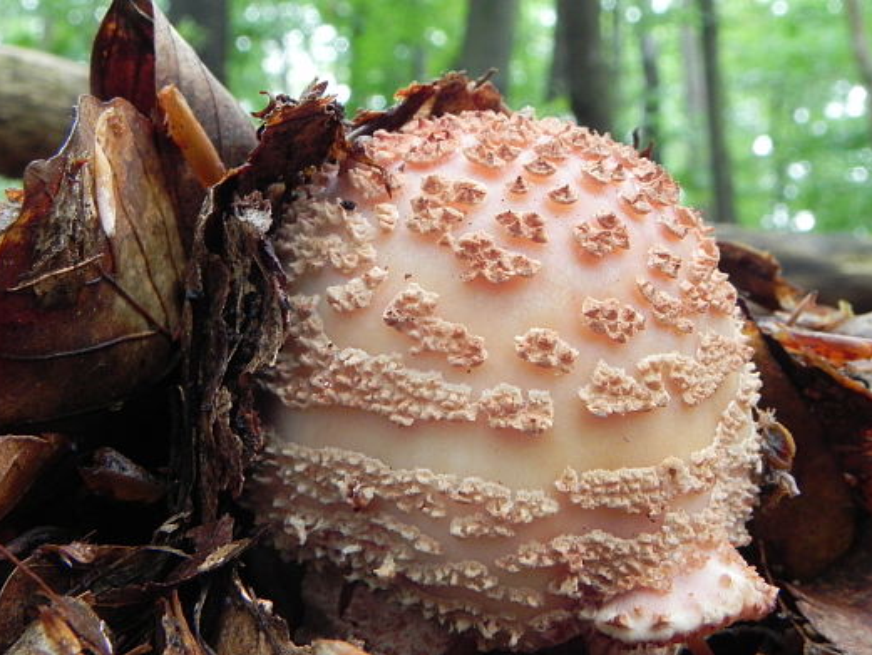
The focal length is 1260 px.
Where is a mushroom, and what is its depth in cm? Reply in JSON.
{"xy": [514, 404], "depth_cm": 14.9}
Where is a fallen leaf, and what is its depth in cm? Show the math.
Position in the image: (82, 278)
Edge pixels: (42, 419), (133, 108)
Size in the image = √((133 − 42)² + (419 − 108)²) = 324 px
True size ≈ 4.0 cm
Distance = focal length × true size / size in the image = 1260 × 4.0 / 324 = 15.6 cm
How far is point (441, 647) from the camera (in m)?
0.163
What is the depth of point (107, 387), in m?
0.160
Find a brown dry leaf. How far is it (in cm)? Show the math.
Position in the image: (241, 300)
Edge pixels: (194, 515), (288, 103)
Size in the image = √((288 − 194)² + (515 − 103)²) = 423 px
True size ≈ 5.3 cm
Distance = focal length × true size / size in the image = 1260 × 5.3 / 423 = 15.8 cm
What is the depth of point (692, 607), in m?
0.154
